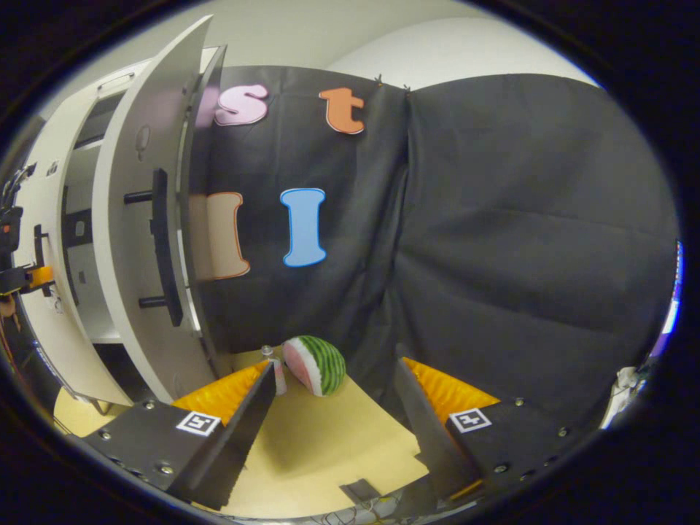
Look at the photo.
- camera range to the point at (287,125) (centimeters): 57
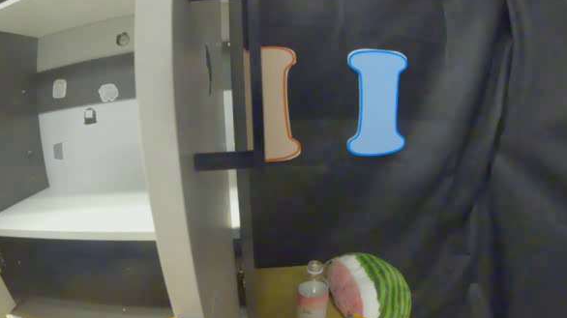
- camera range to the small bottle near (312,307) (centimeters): 50
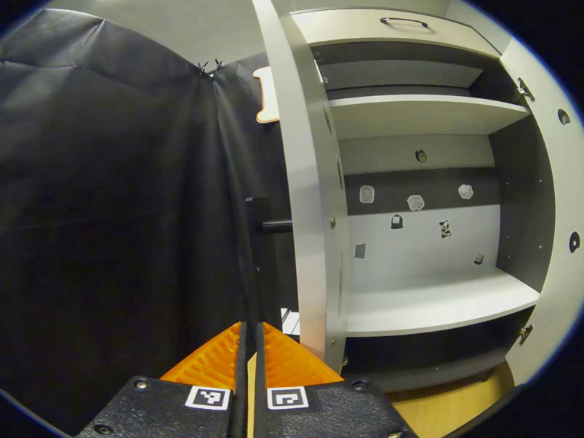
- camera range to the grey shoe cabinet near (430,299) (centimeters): 45
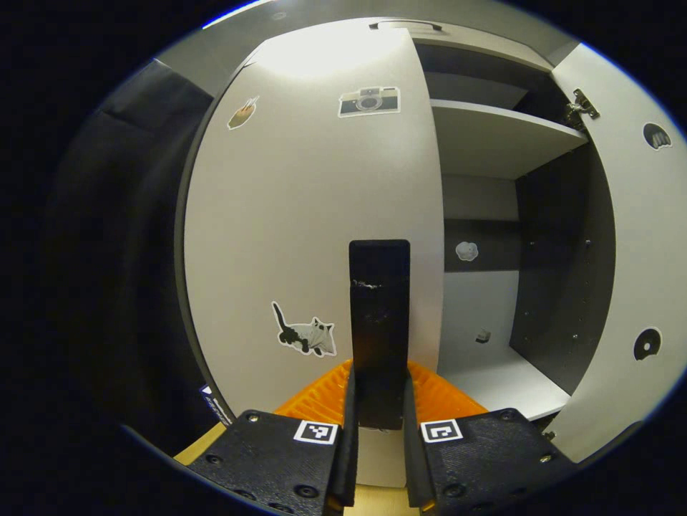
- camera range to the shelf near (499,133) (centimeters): 21
